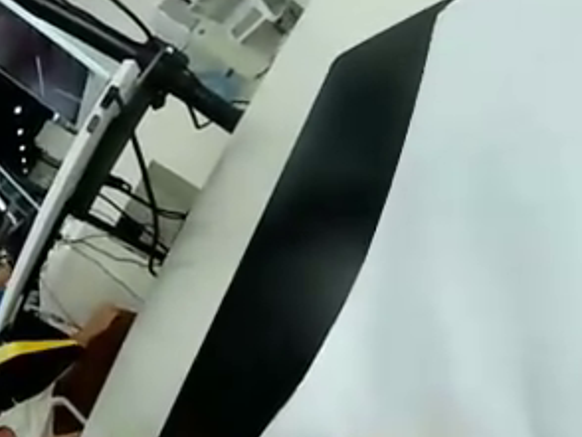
The depth of the spot at <452, 78> exceeds that of the spot at <470, 341> by 8 cm.
The z-distance from the camera to the spot at <511, 167> is 13 cm.
Seen from the camera, the spot at <525, 18> lies at a depth of 16 cm.
The depth of the spot at <97, 40> exceeds that of the spot at <398, 180> by 26 cm.
The camera is separated from the spot at <385, 32> by 28 cm.
The estimated distance from the spot at <97, 40> to the spot at <525, 18> is 46 cm.
